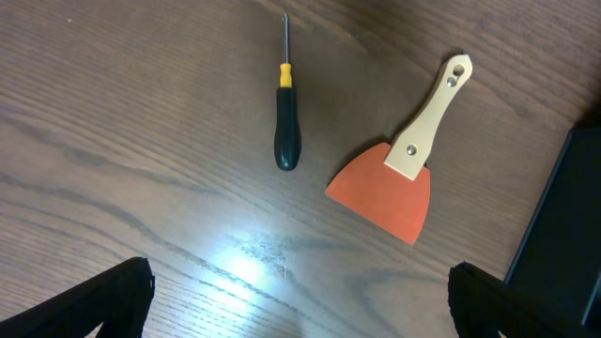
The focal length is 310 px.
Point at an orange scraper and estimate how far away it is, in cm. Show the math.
Pixel: (380, 186)
Edge pixels: (368, 219), (463, 54)
Size in pixels = sqrt((463 - 368)^2 + (219 - 54)^2) = 190 px
Actual size: about 17.9 cm
Depth = focal length * actual size / size in pixels = 310 * 17.9 / 190 = 29.2 cm
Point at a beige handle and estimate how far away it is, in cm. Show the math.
Pixel: (411, 145)
Edge pixels: (399, 171), (459, 55)
Size in pixels = sqrt((459 - 399)^2 + (171 - 55)^2) = 131 px
Actual size: about 12.3 cm
Depth = focal length * actual size / size in pixels = 310 * 12.3 / 131 = 29.1 cm
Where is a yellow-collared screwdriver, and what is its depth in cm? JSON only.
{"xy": [286, 141], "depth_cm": 27.7}
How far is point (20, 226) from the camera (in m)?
0.289
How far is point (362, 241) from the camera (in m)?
0.299
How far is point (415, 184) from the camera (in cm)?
28.6
